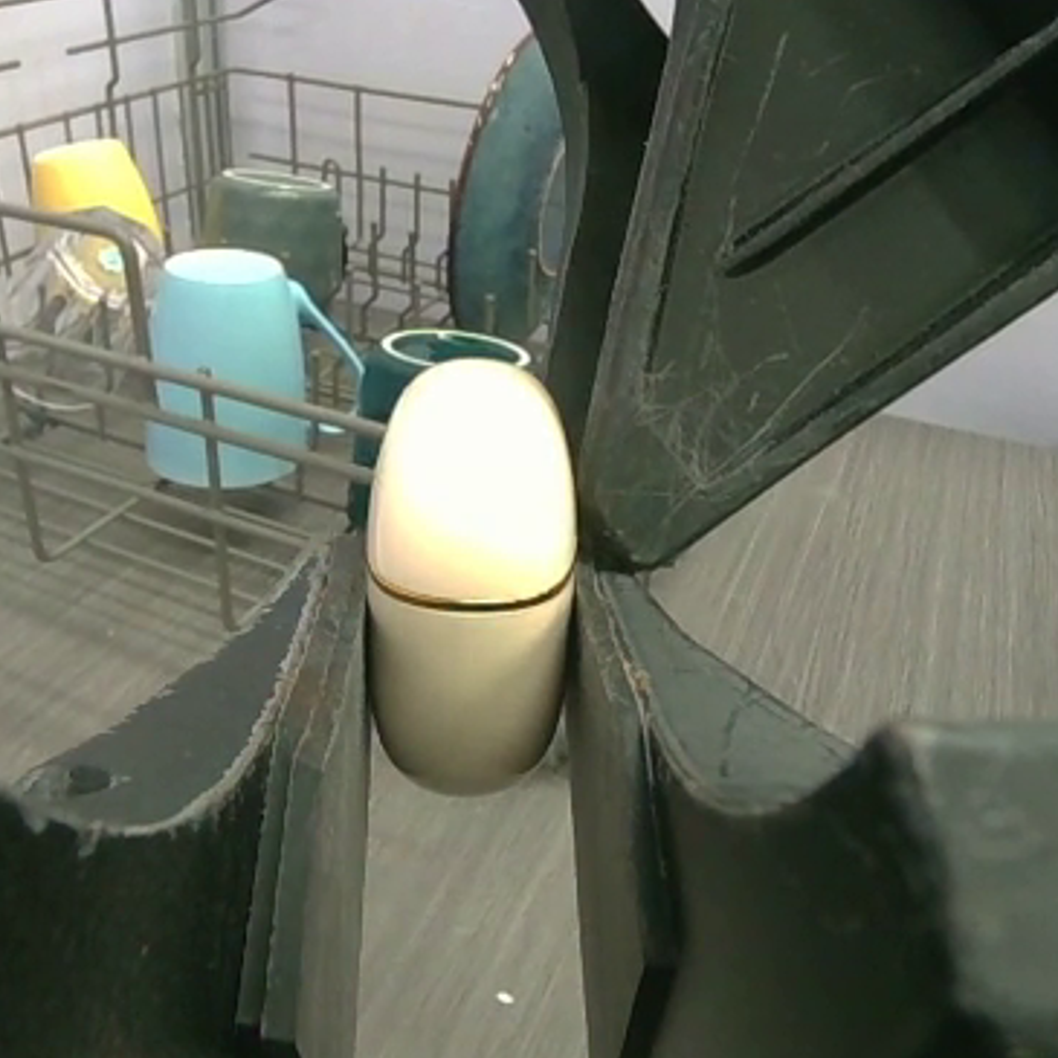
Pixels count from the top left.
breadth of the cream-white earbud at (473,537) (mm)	21
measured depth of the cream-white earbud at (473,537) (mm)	118
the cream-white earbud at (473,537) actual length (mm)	49
